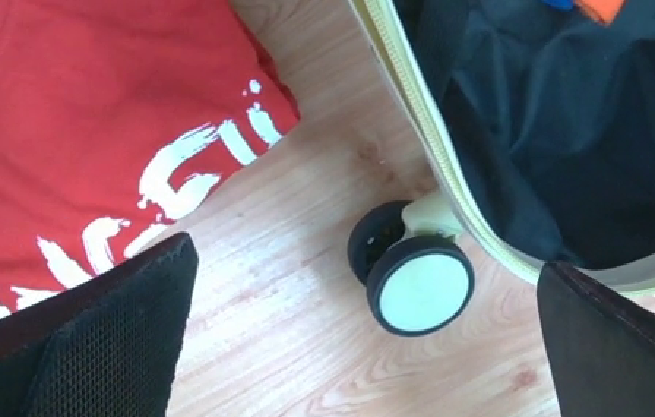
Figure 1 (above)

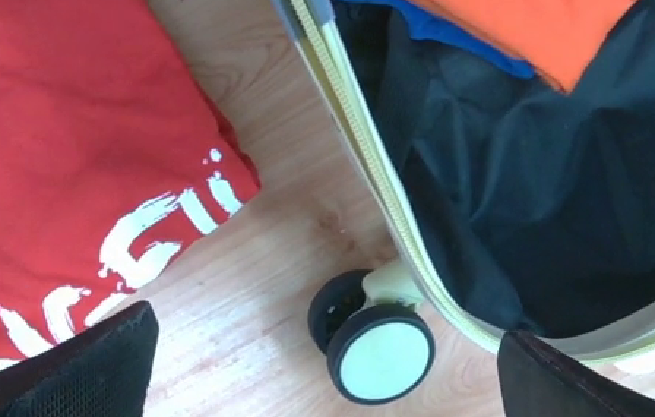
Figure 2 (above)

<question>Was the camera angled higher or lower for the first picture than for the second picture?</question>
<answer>lower</answer>
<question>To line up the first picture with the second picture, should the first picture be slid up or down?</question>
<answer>down</answer>
